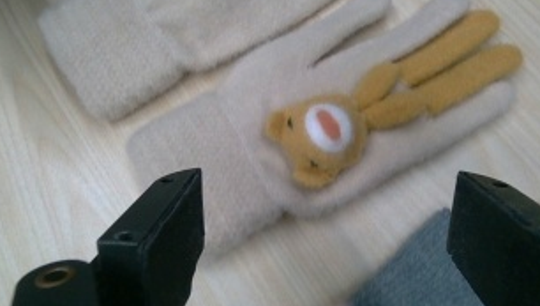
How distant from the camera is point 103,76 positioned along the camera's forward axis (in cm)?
20.0

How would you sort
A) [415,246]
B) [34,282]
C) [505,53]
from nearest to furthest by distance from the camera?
[34,282] → [415,246] → [505,53]

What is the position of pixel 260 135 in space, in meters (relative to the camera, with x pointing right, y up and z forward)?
(-0.004, 0.008, 0.185)

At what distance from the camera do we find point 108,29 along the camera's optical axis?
8.13 inches

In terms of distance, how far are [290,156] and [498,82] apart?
113mm

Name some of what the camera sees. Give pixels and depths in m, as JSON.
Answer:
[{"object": "grey glove", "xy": [461, 305], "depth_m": 0.153}, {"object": "bear-faced cream glove", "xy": [330, 119], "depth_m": 0.166}]

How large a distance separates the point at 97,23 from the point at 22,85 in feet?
0.20

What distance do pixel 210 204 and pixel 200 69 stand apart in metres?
0.08

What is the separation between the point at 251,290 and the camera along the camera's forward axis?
17.3 centimetres

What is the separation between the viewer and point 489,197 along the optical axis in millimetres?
80

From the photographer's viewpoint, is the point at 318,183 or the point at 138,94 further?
the point at 138,94

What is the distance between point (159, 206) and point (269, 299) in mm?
109

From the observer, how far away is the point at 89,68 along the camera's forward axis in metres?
0.20

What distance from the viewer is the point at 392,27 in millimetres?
214

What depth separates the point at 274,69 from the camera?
203 mm

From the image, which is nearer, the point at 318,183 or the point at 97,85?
the point at 318,183

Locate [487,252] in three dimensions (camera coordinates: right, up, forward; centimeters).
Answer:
(4.7, -2.1, 8.0)

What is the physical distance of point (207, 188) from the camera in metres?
0.18
